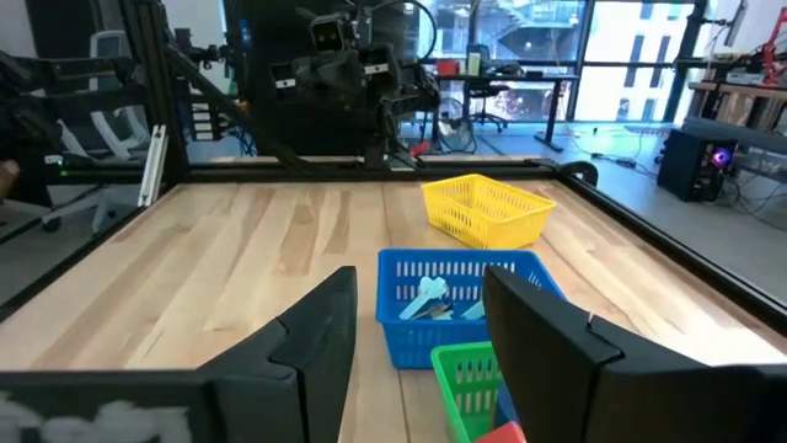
<question>Please estimate how far the blue basket seen at [413, 336] lies ahead of the gripper tips along its pointing axis. No need to be exact. Reply in plain English.</question>
<answer>Approximately 158 millimetres.</answer>
